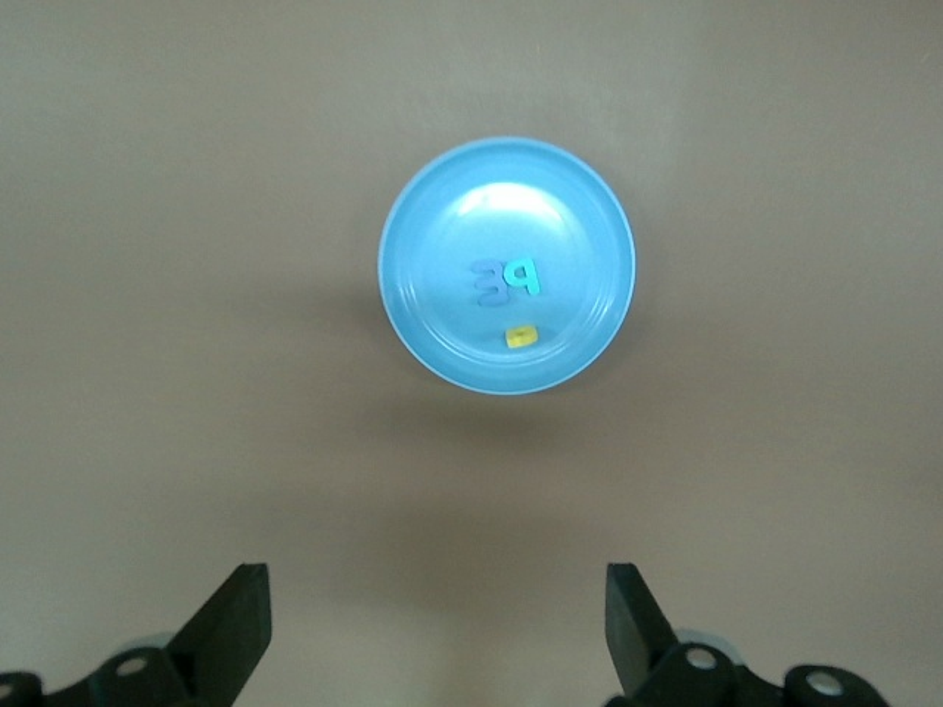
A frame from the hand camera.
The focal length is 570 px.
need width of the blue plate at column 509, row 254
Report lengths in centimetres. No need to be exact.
20
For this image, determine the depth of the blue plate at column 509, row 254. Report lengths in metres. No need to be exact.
0.45
